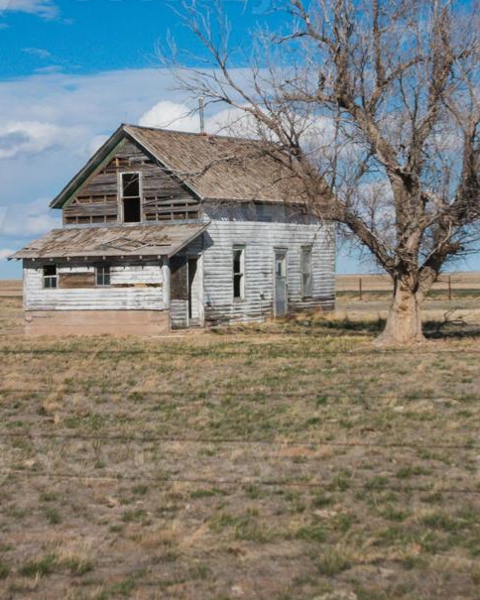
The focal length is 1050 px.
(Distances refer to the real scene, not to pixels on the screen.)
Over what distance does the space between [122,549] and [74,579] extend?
80 cm

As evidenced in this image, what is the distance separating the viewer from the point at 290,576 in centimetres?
763

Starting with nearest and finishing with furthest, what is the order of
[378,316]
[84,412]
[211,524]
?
1. [211,524]
2. [84,412]
3. [378,316]

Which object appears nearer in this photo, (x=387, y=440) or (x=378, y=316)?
(x=387, y=440)

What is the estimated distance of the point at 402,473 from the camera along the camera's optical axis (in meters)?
10.8

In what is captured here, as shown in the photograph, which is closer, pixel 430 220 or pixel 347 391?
pixel 347 391

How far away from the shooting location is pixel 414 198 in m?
24.2

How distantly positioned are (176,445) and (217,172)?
860 inches

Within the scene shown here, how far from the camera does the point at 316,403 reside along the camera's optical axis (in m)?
15.9

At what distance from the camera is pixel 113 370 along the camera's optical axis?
20964mm

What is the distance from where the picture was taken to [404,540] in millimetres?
8391

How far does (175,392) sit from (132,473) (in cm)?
632

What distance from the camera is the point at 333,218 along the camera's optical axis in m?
24.0

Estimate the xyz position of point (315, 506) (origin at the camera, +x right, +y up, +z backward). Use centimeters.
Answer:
(69, -187, -968)

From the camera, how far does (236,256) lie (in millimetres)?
33233

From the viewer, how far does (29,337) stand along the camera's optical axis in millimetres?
31288

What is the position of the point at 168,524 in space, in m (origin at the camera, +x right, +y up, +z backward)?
(-0.61, -1.91, -9.04)

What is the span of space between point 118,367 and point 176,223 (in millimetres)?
11199

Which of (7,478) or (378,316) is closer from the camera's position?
(7,478)

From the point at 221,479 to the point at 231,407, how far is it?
15.8 feet

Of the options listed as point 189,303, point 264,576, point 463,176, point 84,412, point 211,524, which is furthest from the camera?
point 189,303

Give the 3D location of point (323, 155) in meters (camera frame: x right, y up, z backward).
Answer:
(1.92, 3.30, -23.75)

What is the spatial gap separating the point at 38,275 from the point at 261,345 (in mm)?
10029
